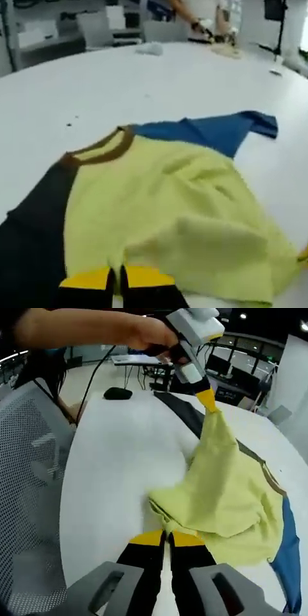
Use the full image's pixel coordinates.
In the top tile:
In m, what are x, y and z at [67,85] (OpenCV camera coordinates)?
(-0.253, -0.215, 0.564)

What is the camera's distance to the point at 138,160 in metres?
0.324

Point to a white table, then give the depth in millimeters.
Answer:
[16,125], 387 millimeters

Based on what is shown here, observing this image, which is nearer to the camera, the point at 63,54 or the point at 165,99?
the point at 165,99

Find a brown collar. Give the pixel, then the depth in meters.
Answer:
(103, 148), 0.344 meters

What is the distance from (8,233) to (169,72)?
0.691 meters

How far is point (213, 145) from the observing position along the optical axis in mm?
388

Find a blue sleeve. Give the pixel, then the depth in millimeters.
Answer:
[219, 129], 434 millimeters

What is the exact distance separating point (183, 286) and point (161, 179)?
0.163 metres

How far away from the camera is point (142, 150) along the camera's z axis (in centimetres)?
34.6

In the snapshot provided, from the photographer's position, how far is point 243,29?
3.948 m

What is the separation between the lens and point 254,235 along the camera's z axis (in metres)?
0.198

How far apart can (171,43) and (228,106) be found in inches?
35.78

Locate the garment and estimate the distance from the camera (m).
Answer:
[171, 212], 0.262 m

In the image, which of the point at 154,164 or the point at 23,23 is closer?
the point at 154,164

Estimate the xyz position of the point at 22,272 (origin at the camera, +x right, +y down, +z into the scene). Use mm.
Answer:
(-144, 133, 168)

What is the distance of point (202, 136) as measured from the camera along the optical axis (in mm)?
406

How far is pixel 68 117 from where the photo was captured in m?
0.423

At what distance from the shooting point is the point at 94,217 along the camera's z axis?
23.9 centimetres

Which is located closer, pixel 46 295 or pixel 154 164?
pixel 46 295

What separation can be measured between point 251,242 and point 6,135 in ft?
1.557
